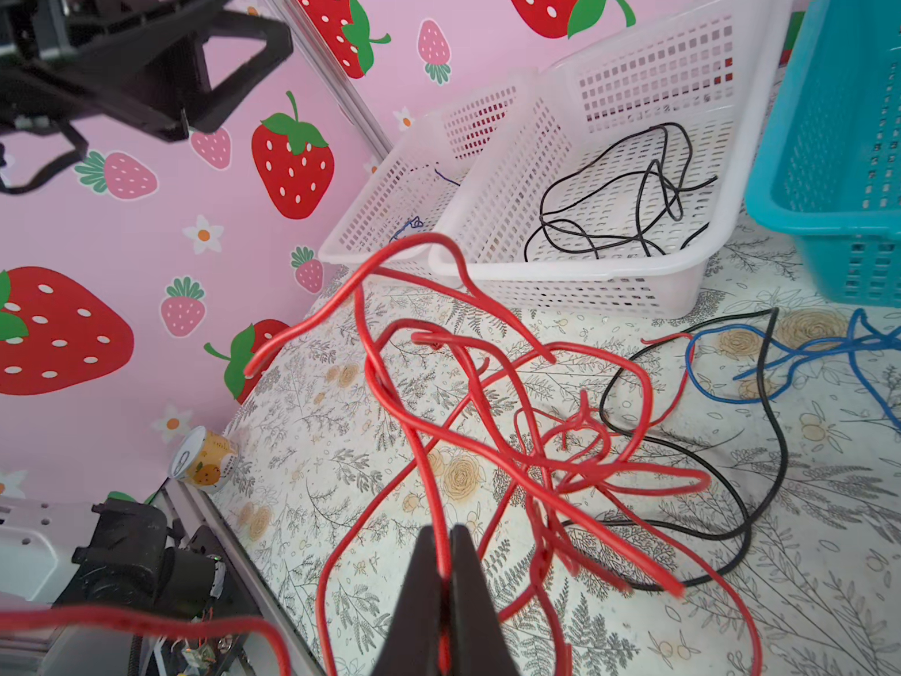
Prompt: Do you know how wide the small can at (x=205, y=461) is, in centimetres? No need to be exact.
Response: Best guess: 8 centimetres.

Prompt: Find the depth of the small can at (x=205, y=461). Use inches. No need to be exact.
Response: Estimated at 22 inches.

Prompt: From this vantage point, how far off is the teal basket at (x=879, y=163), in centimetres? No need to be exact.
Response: The camera is 31 centimetres from the teal basket at (x=879, y=163).

